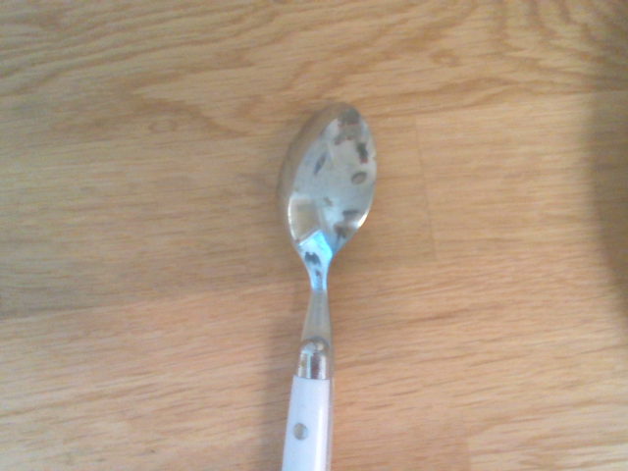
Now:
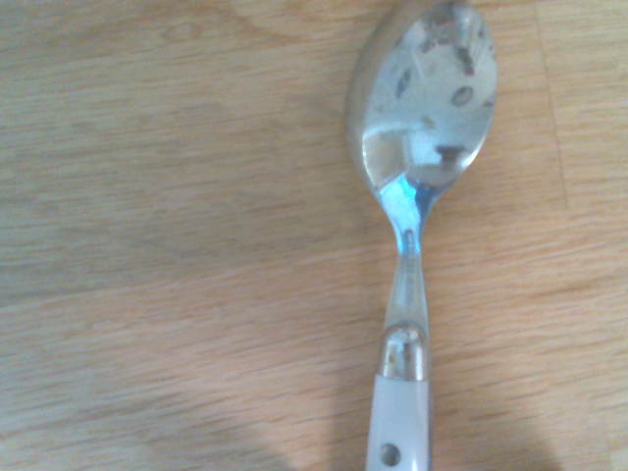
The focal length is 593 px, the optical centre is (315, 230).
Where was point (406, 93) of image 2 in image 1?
[320, 175]
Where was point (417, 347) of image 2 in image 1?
[322, 356]
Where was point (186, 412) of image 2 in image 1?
[156, 398]
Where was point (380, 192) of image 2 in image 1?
[300, 244]
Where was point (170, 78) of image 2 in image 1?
[153, 157]
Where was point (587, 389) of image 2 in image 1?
[446, 389]
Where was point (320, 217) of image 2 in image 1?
[258, 260]
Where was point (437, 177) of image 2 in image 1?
[339, 235]
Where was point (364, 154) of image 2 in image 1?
[289, 218]
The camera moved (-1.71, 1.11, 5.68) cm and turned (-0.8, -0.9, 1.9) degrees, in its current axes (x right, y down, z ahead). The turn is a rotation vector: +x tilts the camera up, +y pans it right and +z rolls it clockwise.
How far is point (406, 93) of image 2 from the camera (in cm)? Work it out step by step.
Same point in image 1: (320, 175)
Lens distortion: small
Without the rotation = (320, 175) rotated by (0.8, 0.9, -1.9) degrees = (327, 166)
Shift in x = 327 - 406 = -79 px
Pixels from centre = 327 - 315 = 12 px
Depth = (focal length * move right - pixels from centre * move ahead) / shift = (593 * (-1.71) - 12 * 5.68) / (-79) = (-1014.03 - 68.16) / (-79) = -1082.19 / (-79) = 13.7 cm
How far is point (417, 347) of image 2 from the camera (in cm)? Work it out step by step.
Same point in image 1: (322, 356)
Lens distortion: small
Without the rotation = (322, 356) rotated by (0.8, 0.9, -1.9) degrees = (335, 347)
Shift in x = 335 - 417 = -82 px
Pixels from centre = 335 - 315 = 20 px
Depth = (focal length * move right - pixels from centre * move ahead) / shift = (593 * (-1.71) - 20 * 5.68) / (-82) = (-1014.03 - 113.6) / (-82) = -1127.63 / (-82) = 13.8 cm
